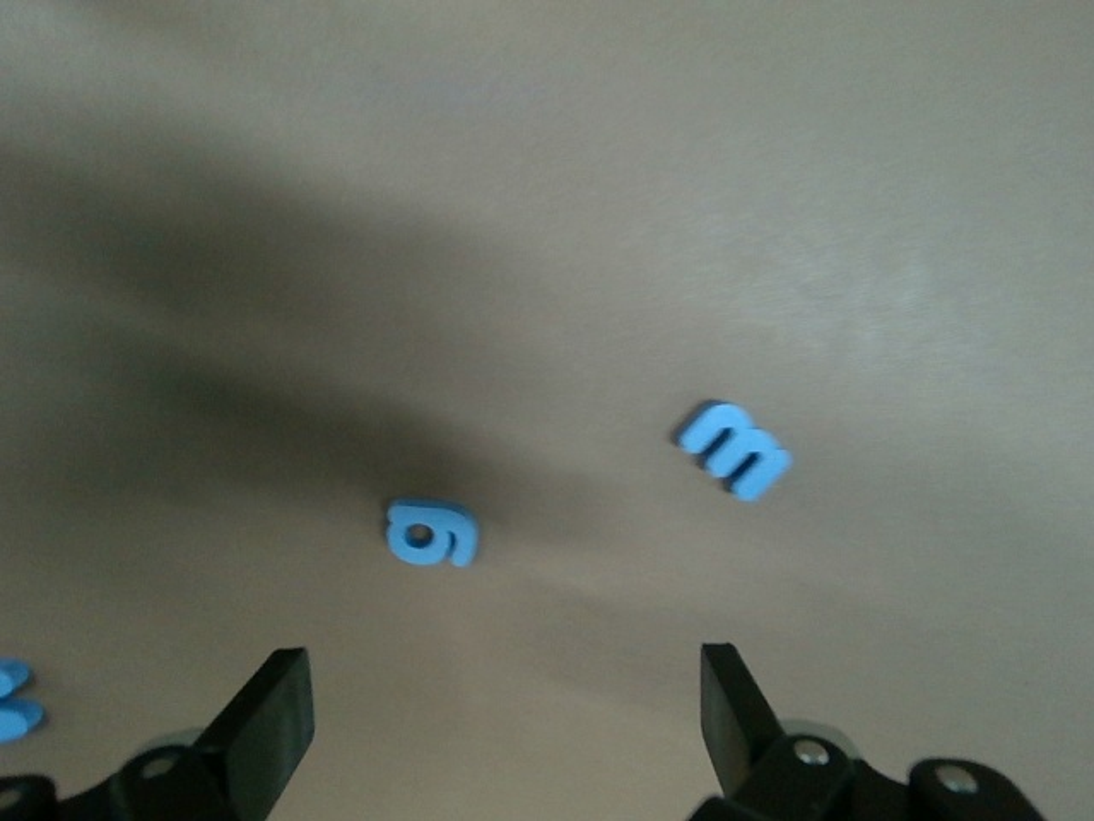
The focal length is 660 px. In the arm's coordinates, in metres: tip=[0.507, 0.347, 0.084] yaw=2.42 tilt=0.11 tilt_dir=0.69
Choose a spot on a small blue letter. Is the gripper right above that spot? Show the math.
Small blue letter: at (450, 537)
Spot straight below the gripper: (523, 517)
Error right in the picture ≈ -0.027 m
Error up in the picture ≈ -0.005 m
Picture right, in the arm's axes = (cos(yaw), sin(yaw)) = (cos(2.42), sin(2.42)) = (-0.751, 0.661)
Picture up, in the arm's axes = (-sin(yaw), cos(yaw)) = (-0.661, -0.751)
Move = error right × picture right + error up × picture up = -0.027 × (-0.751, 0.661) + (-0.005) × (-0.661, -0.751) = (0.024, -0.014) m
New position = tip + move = (0.507, 0.347) + (0.024, -0.014) = (0.531, 0.333) m
Length of the move = √(0.024² + (-0.014)²) = 0.028 m
Lined up (within 0.02 m)? 0.028 ≥ 0.02, so no
